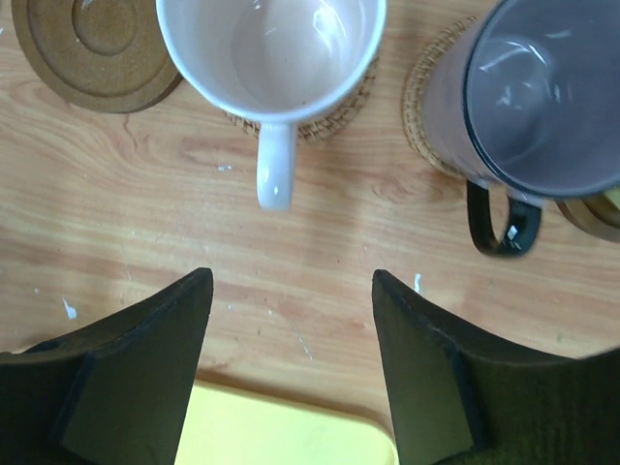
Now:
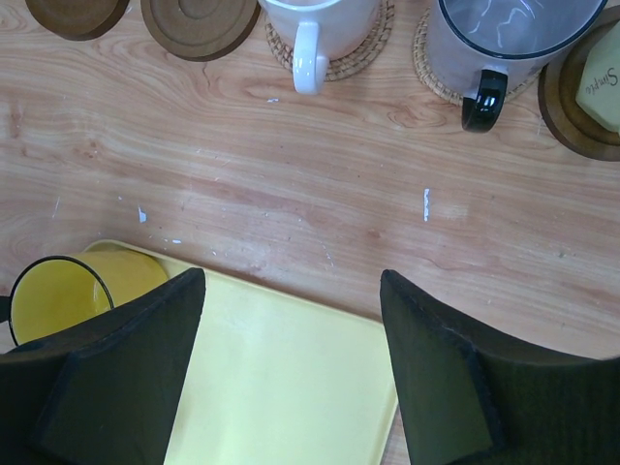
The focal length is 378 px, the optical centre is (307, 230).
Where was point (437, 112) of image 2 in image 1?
[431, 185]
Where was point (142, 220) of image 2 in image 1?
[72, 316]
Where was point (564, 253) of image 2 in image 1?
[562, 336]
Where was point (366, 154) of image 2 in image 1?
[346, 235]
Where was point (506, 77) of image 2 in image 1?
[540, 209]
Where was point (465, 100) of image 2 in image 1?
[470, 186]
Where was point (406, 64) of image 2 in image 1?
[393, 123]
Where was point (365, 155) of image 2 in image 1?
[345, 236]
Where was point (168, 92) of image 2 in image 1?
[79, 155]
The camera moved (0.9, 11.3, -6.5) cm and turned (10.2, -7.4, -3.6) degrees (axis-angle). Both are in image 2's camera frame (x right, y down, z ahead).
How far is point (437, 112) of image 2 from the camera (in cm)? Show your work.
Same point in image 1: (431, 185)
Lens distortion: small
Without the rotation = (431, 185) rotated by (-10.2, 7.4, 3.6) degrees = (488, 262)
Parallax in y = 262 - 112 = 150 px
Pixels from centre = 262 - 230 = 32 px
Depth = (focal length * move down - pixels from centre * move ahead) / parallax = (378 * 11.3 - 32 * (-6.5)) / 150 = (4271.4 - (-208)) / 150 = 4479.4 / 150 = 29.9 cm
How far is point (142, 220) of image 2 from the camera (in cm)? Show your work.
Same point in image 1: (72, 316)
Lens distortion: small
Without the rotation = (72, 316) rotated by (-10.2, 7.4, 3.6) degrees = (118, 368)
Parallax in y = 368 - 220 = 148 px
Pixels from centre = 368 - 230 = 138 px
Depth = (focal length * move down - pixels from centre * move ahead) / parallax = (378 * 11.3 - 138 * (-6.5)) / 148 = (4271.4 - (-897)) / 148 = 5168.4 / 148 = 34.9 cm
